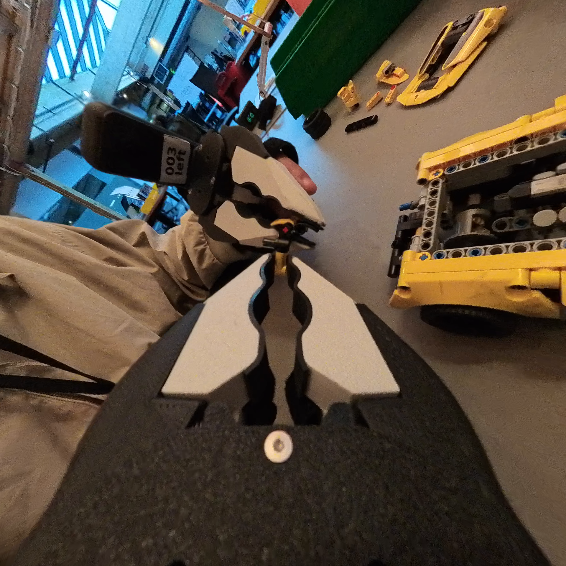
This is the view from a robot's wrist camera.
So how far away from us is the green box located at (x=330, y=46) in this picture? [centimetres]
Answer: The green box located at (x=330, y=46) sits 39.6 centimetres from the camera.
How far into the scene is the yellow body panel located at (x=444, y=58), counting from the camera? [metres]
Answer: The yellow body panel located at (x=444, y=58) has a depth from the camera of 0.275 metres.
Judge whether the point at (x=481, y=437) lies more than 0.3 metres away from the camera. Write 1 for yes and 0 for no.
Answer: 0
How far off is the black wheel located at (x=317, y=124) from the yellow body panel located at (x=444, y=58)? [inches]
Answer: Taking depth into account, the yellow body panel located at (x=444, y=58) and the black wheel located at (x=317, y=124) are 7.3 inches apart.
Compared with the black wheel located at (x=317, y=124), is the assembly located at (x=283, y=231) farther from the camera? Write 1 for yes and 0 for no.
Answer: 0
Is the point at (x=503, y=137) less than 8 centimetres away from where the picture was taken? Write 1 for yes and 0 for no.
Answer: 0
